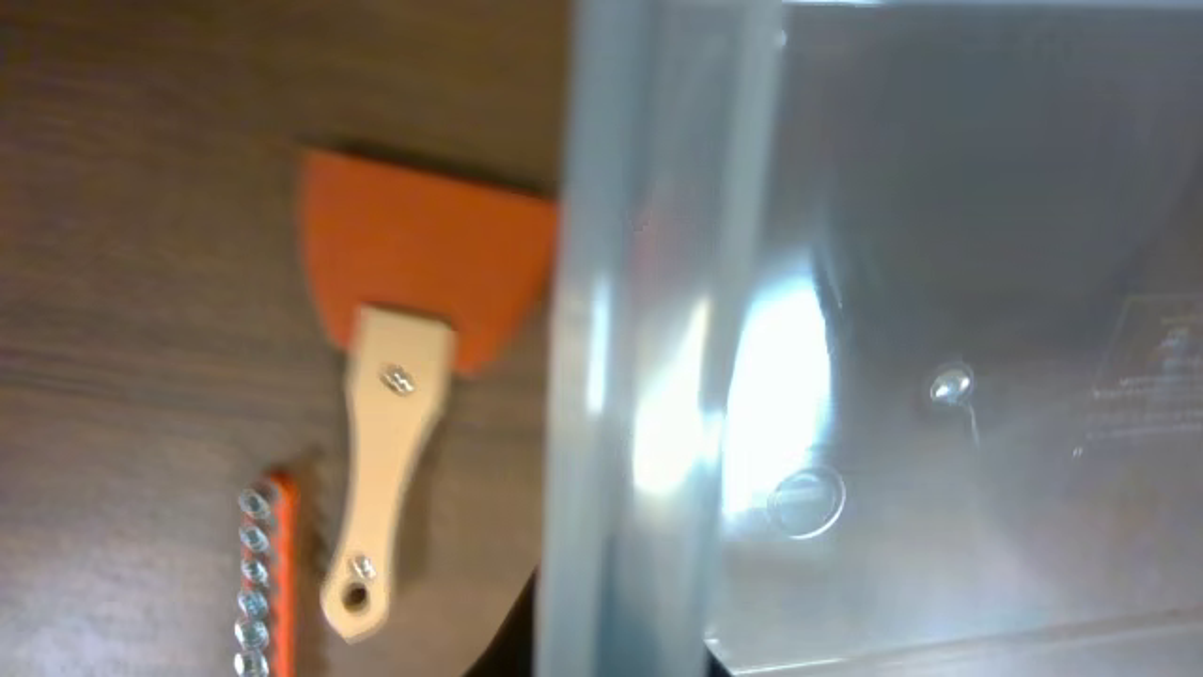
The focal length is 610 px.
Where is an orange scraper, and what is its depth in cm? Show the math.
Location: (427, 245)
Edges: (335, 628), (435, 176)
Size in the image = √((435 − 335)² + (628 − 176)²) = 463 px
Physical size ≈ 18.0 cm
Distance from the camera = focal length × physical size ÷ size in the image = 610 × 18.0 ÷ 463 = 23.7 cm
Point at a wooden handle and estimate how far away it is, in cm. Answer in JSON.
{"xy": [403, 346], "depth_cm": 23.2}
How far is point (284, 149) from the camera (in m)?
0.238
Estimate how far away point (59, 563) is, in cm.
24.2
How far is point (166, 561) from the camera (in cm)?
24.5
